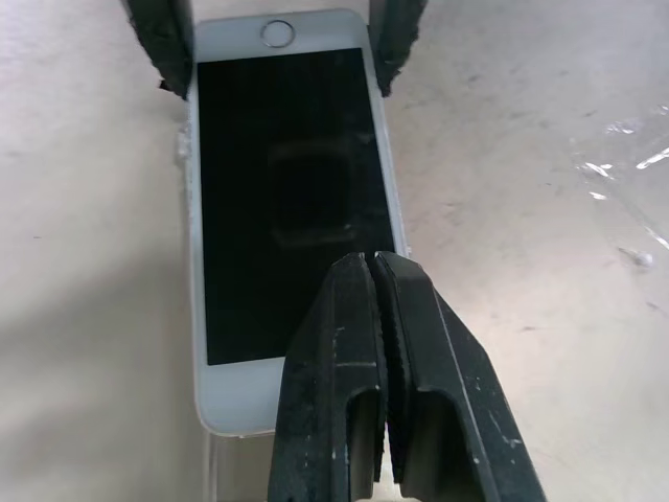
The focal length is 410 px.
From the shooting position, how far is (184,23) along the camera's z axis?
0.110 meters

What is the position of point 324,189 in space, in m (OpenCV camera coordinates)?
(-0.002, -0.016, 0.107)

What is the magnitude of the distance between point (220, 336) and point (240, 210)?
0.103ft

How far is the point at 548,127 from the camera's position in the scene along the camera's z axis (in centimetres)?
12.9

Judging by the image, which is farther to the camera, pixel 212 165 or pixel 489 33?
pixel 489 33

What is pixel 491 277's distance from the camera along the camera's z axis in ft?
0.376

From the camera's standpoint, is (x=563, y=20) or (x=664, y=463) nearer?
(x=664, y=463)

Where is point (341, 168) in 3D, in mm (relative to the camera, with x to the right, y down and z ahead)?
(2, -22, 109)

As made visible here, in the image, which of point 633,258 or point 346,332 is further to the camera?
point 633,258

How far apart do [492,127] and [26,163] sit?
142mm

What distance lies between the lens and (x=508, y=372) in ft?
0.350

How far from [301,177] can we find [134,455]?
0.264 ft

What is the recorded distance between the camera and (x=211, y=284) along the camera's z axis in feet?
0.325

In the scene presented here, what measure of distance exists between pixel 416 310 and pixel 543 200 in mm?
76

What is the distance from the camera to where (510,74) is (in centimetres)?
13.5

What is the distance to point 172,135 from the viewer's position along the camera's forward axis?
0.126 meters

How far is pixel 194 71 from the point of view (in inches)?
4.57

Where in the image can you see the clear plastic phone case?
(226,465)
